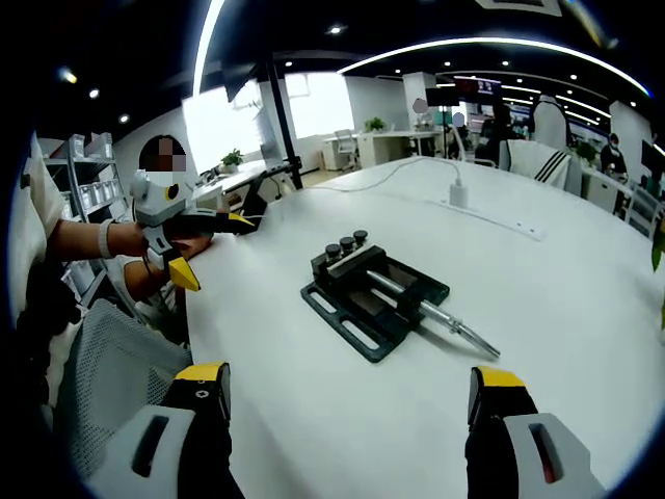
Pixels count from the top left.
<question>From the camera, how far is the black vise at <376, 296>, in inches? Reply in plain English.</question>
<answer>The depth of the black vise at <376, 296> is 9.5 inches.</answer>
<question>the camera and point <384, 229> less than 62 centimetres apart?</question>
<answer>yep</answer>
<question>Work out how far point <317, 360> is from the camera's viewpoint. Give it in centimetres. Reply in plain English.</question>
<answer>Point <317, 360> is at a depth of 21.5 centimetres.</answer>
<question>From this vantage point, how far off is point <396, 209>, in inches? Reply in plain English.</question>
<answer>Along the camera's viewing axis, point <396, 209> is 19.4 inches out.</answer>
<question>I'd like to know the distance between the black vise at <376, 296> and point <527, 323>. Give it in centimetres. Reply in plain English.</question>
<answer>The Euclidean distance from the black vise at <376, 296> to point <527, 323> measures 19.2 centimetres.</answer>
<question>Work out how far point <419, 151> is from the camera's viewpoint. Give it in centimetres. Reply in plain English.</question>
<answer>From the viewpoint of this photo, point <419, 151> is 355.3 centimetres away.</answer>
